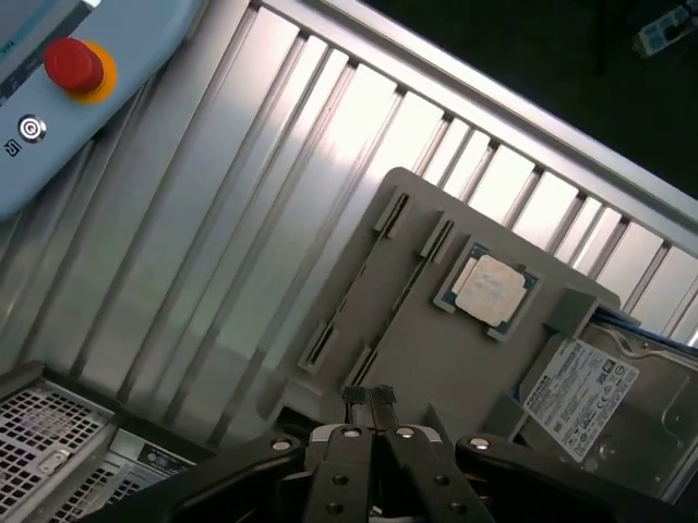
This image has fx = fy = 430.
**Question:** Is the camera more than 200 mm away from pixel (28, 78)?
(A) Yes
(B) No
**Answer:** A

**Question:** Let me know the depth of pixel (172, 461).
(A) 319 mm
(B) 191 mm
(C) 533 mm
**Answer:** A

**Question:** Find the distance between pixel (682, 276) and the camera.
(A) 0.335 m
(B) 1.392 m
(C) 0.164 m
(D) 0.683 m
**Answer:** A

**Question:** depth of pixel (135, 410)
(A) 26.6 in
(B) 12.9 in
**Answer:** B

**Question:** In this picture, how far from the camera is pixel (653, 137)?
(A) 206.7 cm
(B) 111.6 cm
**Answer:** B

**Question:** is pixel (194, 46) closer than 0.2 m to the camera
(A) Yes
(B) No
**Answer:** B

